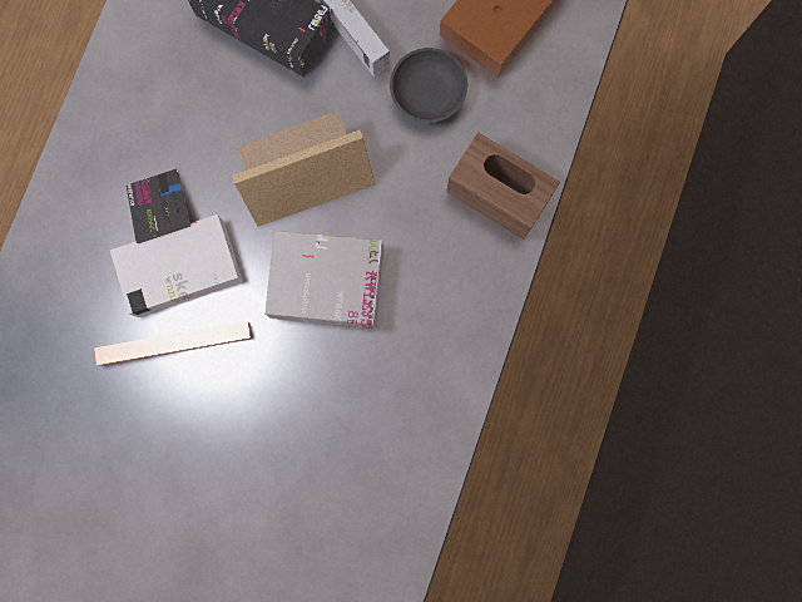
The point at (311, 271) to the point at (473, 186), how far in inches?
approximately 7 inches
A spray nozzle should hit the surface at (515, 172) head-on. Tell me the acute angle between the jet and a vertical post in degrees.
approximately 89°
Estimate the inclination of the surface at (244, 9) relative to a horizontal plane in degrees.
approximately 0°
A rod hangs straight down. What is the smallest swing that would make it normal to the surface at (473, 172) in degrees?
approximately 0°
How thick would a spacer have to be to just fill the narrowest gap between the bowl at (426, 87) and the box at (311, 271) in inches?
approximately 5 inches
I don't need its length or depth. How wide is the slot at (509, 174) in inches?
approximately 1 inch
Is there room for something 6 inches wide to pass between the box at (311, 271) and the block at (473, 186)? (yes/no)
no
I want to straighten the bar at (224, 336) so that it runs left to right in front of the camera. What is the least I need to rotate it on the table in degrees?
approximately 10°
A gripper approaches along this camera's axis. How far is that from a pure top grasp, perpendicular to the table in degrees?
approximately 8°
